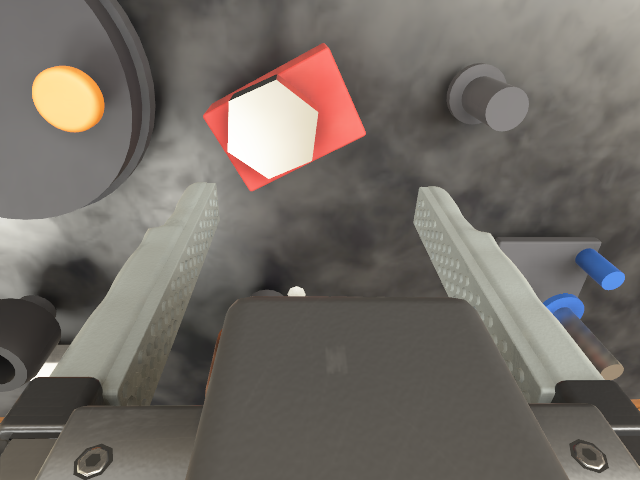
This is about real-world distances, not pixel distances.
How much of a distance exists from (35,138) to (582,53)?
0.370 meters

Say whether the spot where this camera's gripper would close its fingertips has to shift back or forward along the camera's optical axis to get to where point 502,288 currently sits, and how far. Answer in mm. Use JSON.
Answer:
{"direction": "back", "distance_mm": 62}

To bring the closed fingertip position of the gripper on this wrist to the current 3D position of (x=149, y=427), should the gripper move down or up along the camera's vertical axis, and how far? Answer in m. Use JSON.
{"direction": "down", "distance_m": 0.042}

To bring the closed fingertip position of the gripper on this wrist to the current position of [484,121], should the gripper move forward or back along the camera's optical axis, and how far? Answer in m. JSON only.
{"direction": "forward", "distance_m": 0.085}

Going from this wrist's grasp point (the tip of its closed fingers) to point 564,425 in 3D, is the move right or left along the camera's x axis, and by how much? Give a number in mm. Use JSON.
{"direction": "right", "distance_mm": 37}

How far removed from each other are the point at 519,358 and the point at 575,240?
314 millimetres

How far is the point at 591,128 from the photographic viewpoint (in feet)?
1.041

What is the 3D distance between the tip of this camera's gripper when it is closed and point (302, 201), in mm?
166

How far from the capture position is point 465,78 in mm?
275

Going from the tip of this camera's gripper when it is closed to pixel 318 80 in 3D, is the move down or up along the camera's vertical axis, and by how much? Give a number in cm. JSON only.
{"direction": "up", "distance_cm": 8.4}

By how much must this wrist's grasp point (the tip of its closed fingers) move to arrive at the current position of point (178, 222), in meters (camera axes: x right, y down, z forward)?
(-0.044, 0.009, -0.037)

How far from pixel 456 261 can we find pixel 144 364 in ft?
0.290

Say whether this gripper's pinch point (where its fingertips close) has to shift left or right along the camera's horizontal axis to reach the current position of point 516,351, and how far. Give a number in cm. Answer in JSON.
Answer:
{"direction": "right", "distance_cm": 4.4}

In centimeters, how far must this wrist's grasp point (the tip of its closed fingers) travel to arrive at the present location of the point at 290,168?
9.7

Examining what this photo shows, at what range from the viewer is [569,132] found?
0.318 m

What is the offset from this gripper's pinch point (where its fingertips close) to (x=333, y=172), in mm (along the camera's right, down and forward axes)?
(11, -38, 154)

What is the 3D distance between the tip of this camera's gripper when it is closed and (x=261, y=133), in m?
0.099

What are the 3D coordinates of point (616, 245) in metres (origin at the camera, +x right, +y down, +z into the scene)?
(0.271, 0.005, 0.374)

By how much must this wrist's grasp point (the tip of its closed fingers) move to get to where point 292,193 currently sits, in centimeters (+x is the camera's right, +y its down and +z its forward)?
(-2.1, -2.2, 16.1)

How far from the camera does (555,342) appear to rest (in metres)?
0.090
